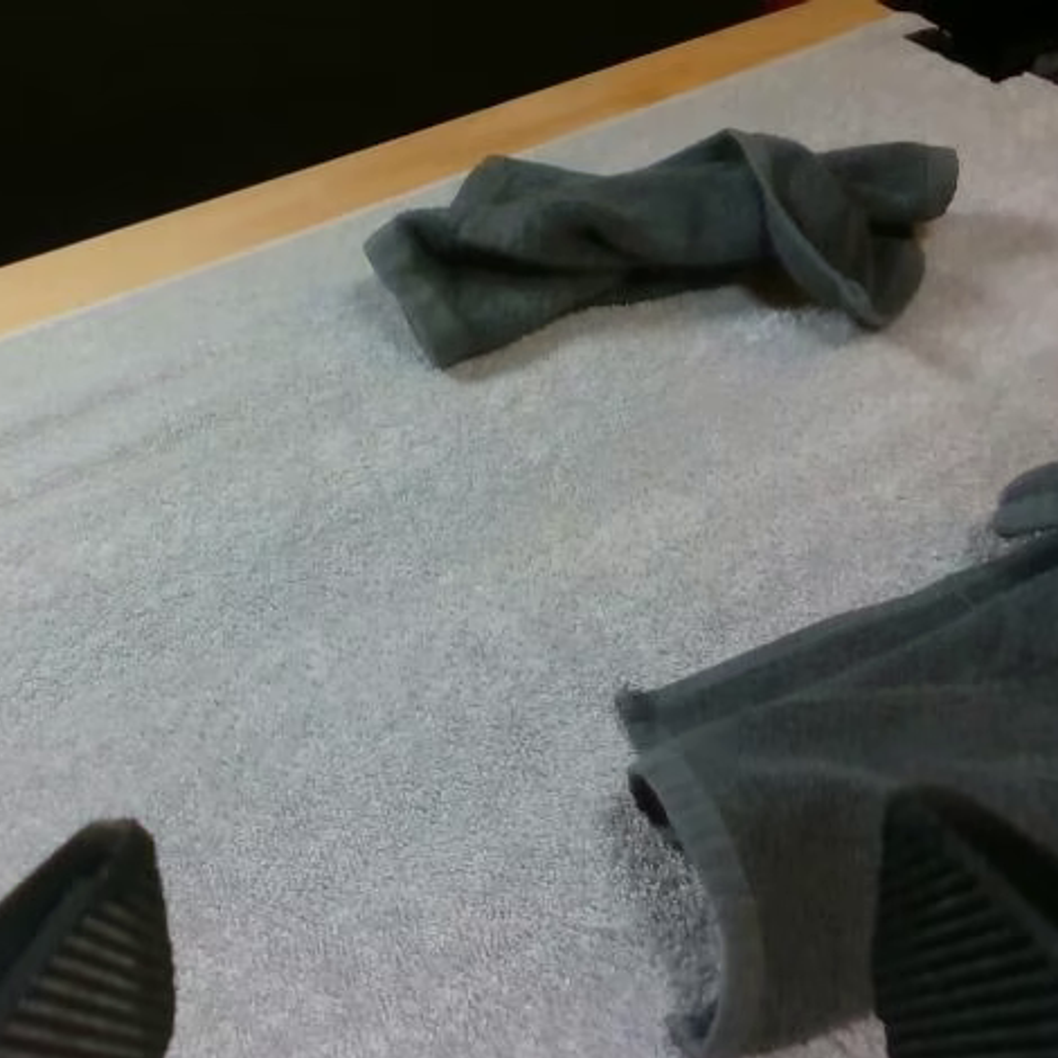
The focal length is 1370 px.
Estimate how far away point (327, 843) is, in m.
0.433
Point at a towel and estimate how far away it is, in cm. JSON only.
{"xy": [534, 241], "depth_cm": 59.3}
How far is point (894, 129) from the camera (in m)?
0.731
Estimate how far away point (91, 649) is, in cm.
49.2
